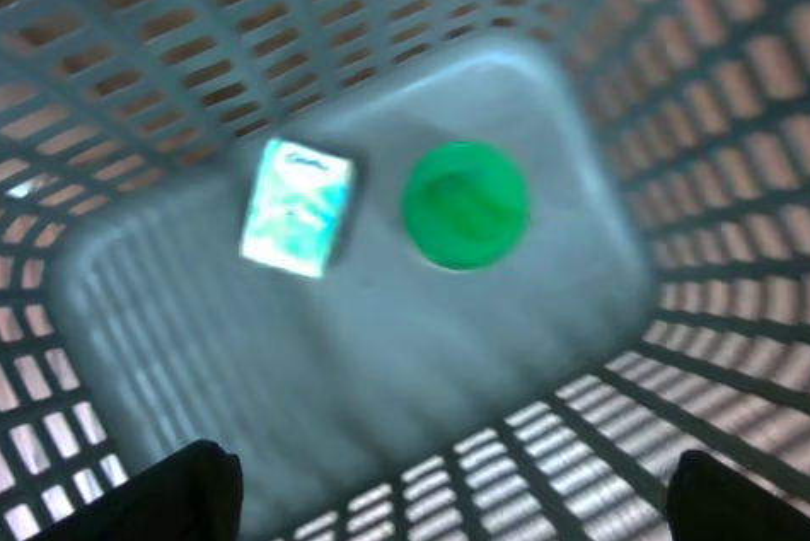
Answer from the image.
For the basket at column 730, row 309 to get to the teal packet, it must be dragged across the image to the left.
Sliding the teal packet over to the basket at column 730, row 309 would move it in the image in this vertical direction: down.
